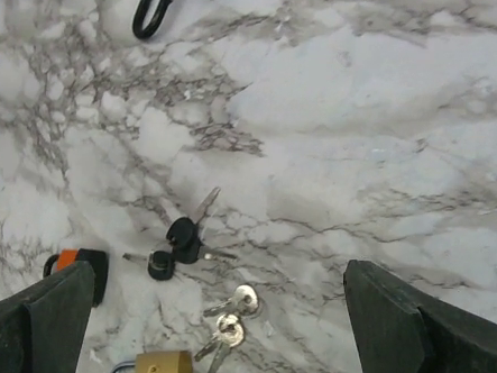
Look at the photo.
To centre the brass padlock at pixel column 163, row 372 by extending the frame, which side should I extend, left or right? Left
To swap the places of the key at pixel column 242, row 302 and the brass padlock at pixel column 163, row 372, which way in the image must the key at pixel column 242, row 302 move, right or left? Left
